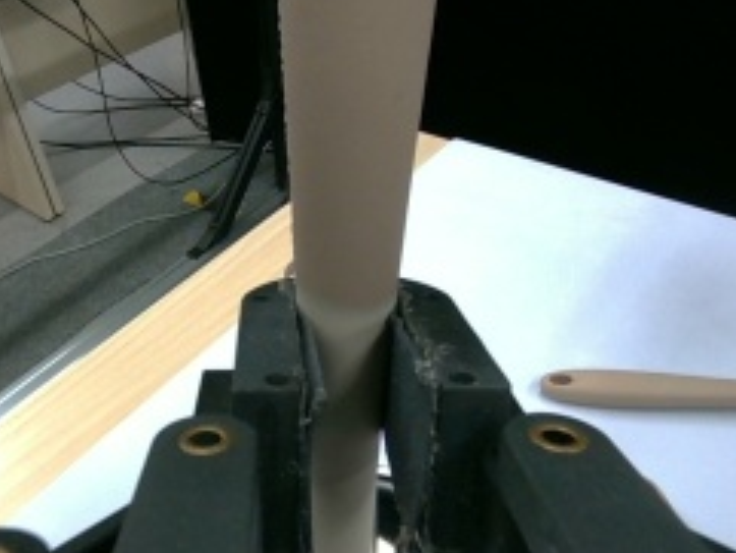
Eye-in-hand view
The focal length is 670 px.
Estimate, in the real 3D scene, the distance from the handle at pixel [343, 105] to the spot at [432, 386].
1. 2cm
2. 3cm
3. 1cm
2. 3cm
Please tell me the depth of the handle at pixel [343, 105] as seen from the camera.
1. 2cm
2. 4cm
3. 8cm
3. 8cm
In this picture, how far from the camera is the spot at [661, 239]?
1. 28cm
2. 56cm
2. 56cm
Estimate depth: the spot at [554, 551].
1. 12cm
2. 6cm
2. 6cm
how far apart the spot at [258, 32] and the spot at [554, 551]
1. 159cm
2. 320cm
1. 159cm
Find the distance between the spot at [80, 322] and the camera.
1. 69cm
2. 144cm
2. 144cm
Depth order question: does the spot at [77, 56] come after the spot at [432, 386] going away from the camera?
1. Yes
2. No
1. Yes
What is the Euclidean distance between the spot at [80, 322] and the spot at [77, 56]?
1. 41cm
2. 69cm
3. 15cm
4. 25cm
2. 69cm
